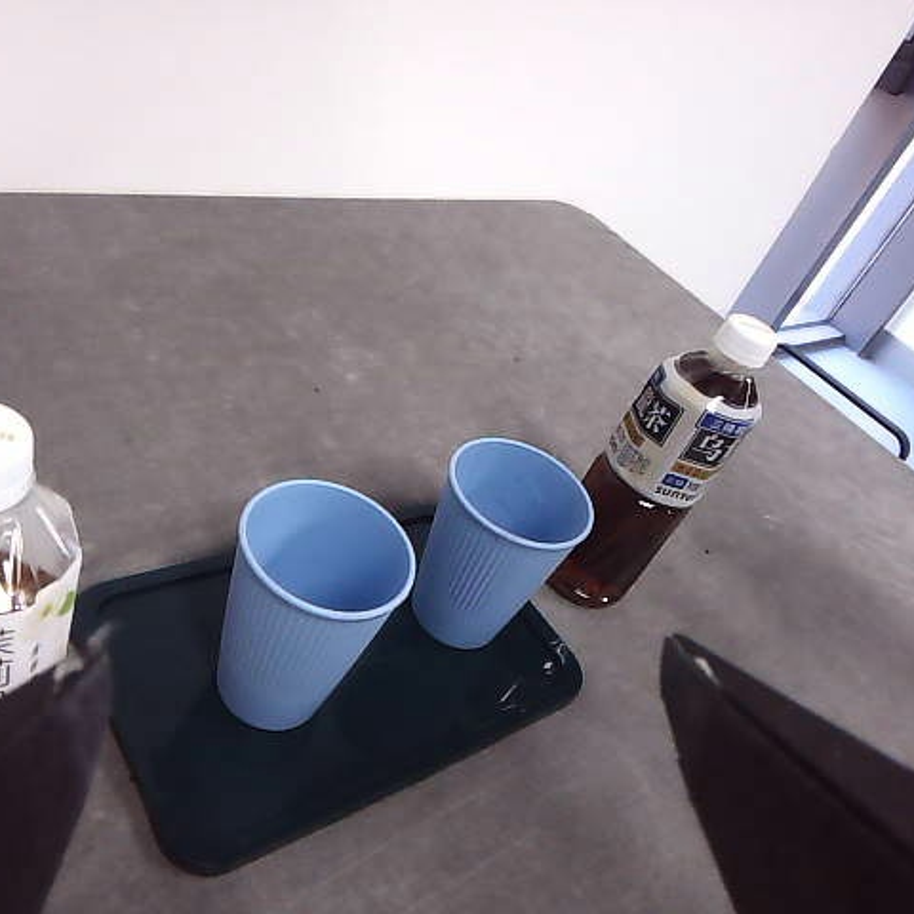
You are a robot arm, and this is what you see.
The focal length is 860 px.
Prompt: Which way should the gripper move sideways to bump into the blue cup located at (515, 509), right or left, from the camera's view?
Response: Right.

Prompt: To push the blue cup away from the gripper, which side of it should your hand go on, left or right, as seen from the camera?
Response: Left.

